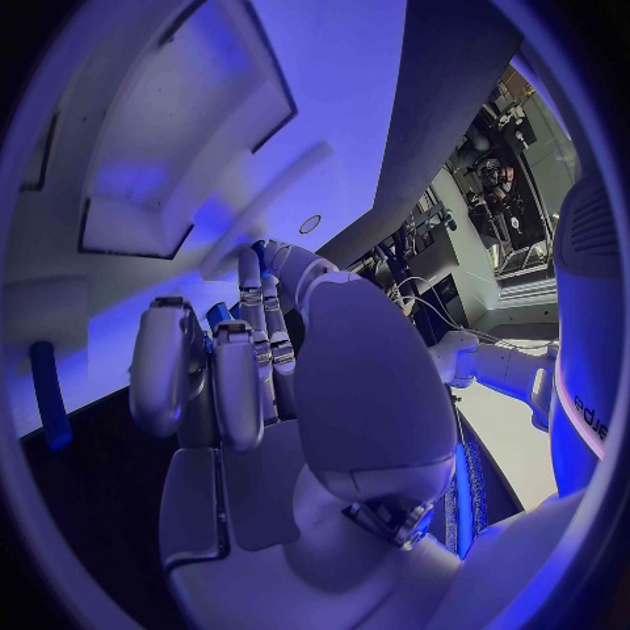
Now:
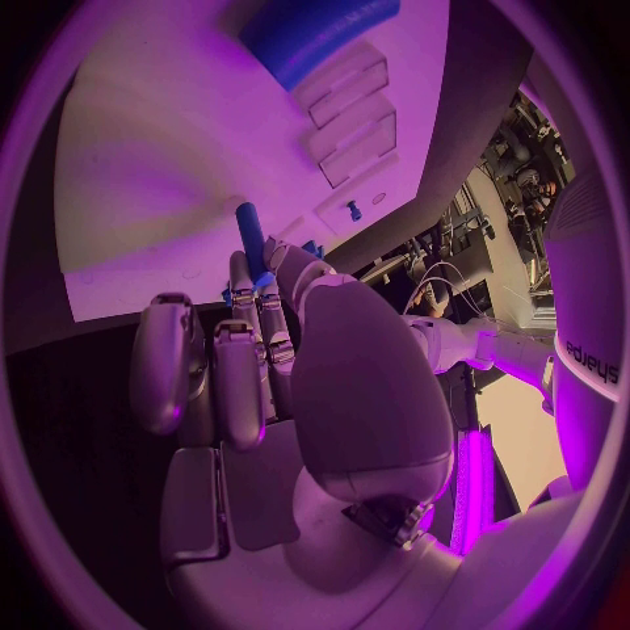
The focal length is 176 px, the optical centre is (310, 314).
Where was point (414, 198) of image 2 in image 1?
[371, 209]
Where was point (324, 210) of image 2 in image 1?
[216, 268]
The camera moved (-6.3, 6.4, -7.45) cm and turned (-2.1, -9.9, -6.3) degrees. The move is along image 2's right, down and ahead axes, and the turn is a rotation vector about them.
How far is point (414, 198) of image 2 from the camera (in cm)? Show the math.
Same point in image 1: (371, 209)
Lens distortion: too large to triangulate
Depth: about 29.5 cm
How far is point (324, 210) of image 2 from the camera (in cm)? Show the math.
Same point in image 1: (216, 268)
Lens distortion: too large to triangulate
Depth: about 20.2 cm
